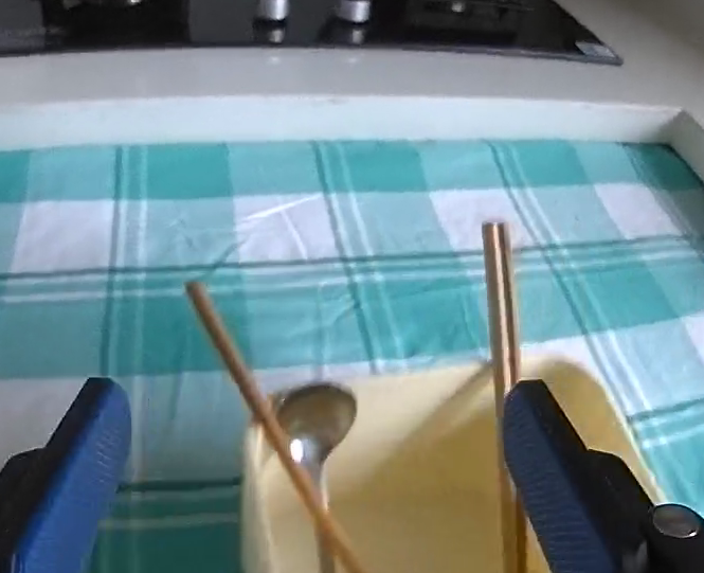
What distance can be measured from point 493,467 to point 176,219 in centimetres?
31.3

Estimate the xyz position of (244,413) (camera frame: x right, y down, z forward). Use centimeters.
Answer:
(-6.6, 7.9, 39.6)

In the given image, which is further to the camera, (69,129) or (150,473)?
(69,129)

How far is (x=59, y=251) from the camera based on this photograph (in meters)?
0.464

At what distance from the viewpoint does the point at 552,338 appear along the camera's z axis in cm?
47.6

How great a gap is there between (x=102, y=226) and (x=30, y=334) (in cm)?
11.7

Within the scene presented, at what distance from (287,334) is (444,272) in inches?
5.49

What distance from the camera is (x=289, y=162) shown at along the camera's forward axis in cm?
56.7

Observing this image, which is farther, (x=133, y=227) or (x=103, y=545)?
(x=133, y=227)

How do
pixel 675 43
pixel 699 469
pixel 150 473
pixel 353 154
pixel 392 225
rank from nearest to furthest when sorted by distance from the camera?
pixel 150 473 → pixel 699 469 → pixel 392 225 → pixel 353 154 → pixel 675 43

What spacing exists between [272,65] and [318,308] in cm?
26.5

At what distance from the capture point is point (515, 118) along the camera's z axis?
0.630 meters

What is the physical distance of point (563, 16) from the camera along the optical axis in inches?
31.68

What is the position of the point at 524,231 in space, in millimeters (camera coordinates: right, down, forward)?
(151, -46, 558)

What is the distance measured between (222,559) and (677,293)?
16.92 inches

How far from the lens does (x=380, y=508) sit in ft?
1.167

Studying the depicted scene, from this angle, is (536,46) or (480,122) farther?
(536,46)

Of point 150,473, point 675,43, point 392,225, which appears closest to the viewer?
point 150,473

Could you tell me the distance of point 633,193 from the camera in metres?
0.626

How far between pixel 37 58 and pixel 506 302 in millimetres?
515

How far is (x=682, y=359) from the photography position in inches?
18.69

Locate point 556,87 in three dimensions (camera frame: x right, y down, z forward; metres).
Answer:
(0.220, -0.207, 0.650)

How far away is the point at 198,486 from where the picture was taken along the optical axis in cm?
35.6
